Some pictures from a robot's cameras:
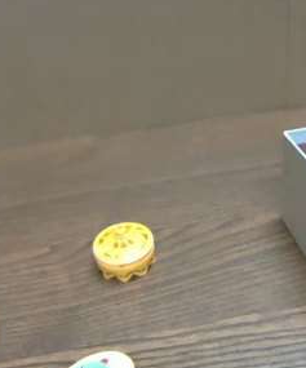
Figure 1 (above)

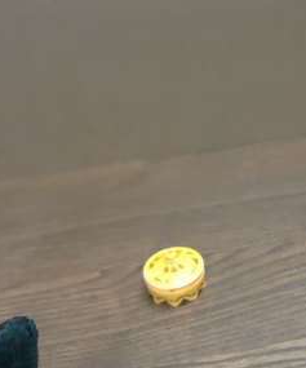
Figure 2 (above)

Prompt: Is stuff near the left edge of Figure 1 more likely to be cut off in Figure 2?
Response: no

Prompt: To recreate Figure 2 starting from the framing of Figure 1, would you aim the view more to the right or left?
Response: left

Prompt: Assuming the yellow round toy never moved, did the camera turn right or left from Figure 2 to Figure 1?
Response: right

